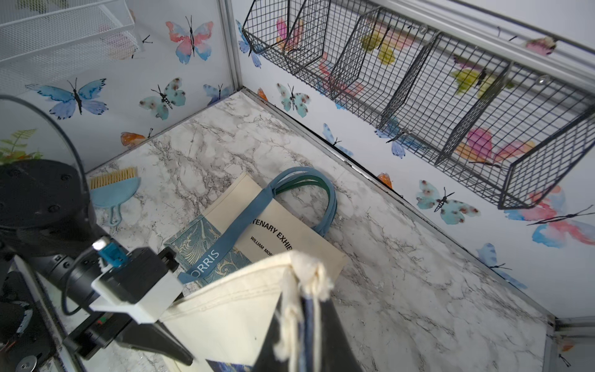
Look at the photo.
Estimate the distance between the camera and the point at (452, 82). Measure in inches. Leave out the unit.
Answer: 15.4
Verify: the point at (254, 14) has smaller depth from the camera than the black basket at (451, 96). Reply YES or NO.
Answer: NO
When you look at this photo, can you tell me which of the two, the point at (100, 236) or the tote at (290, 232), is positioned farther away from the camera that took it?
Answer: tote at (290, 232)
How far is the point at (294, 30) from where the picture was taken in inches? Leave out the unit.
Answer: 21.1
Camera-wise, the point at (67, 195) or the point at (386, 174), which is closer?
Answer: point at (67, 195)
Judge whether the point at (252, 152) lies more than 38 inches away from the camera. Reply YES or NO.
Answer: NO
